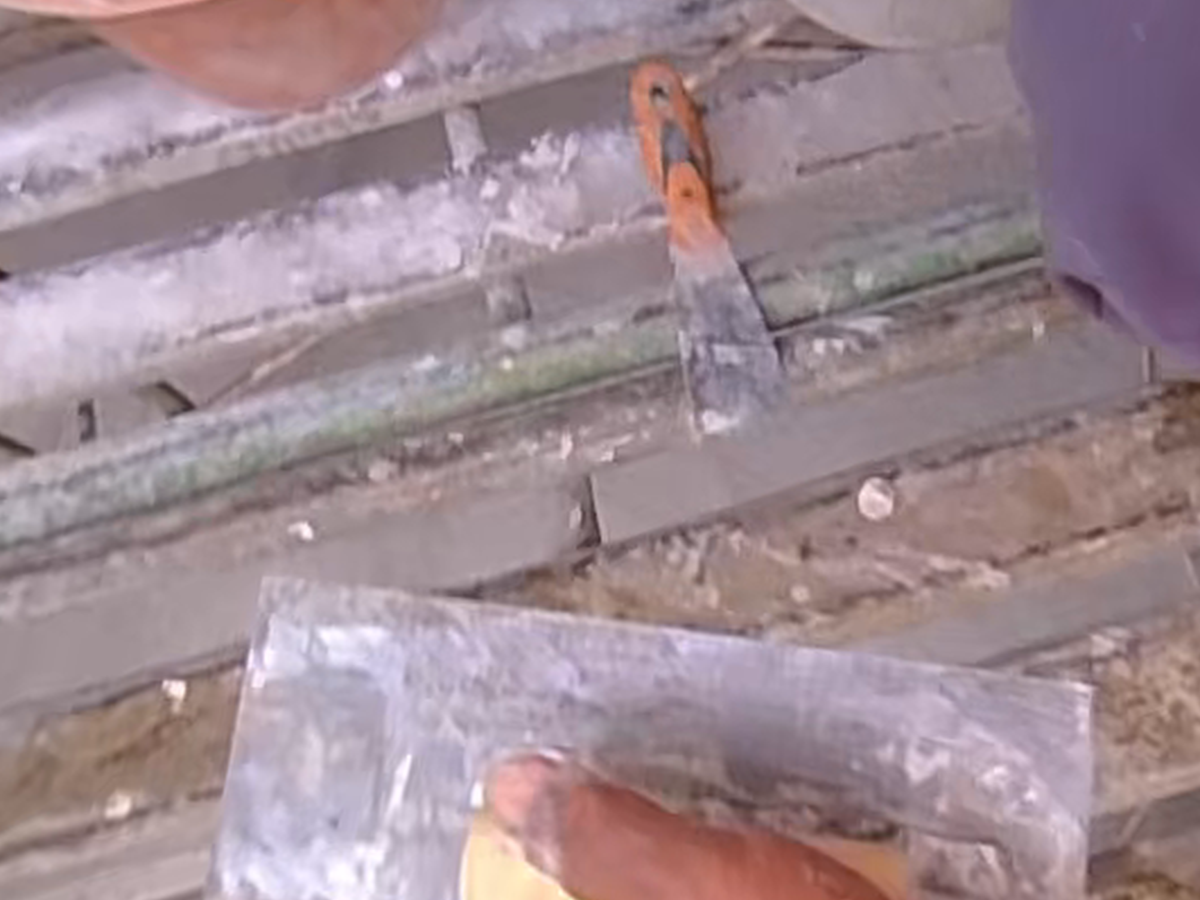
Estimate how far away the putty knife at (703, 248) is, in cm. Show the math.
Opposite edges: (665, 61), (740, 427)
Physical size parallel to the image plane ≈ 19.2 cm
Size in the image = sqrt((740 - 665)^2 + (427 - 61)^2) = 374 px
Focal length ≈ 1300 px
Depth = focal length * physical size / size in the image = 1300 * 19.2 / 374 = 66.7 cm
